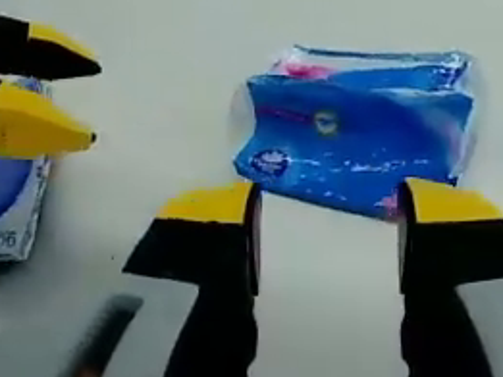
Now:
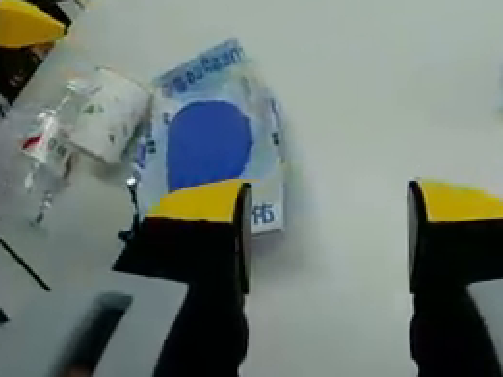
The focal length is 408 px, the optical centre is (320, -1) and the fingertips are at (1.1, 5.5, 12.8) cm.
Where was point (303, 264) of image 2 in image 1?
[47, 295]
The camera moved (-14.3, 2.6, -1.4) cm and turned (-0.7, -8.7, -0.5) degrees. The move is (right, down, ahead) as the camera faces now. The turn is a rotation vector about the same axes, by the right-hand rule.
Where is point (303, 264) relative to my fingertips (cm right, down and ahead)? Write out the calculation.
In image 1: (47, 295)
Lens distortion: too large to triangulate
Depth ≈ 21.9 cm
Right of the camera ≈ -1.1 cm
Down from the camera ≈ 16.9 cm
Offset = (right, down, depth) − fingertips = (-1.1, 16.9, 21.9) − (1.1, 5.5, 12.8) = (-2.2, 11.4, 9.1) cm
Would closing now pinch that exact spot? no
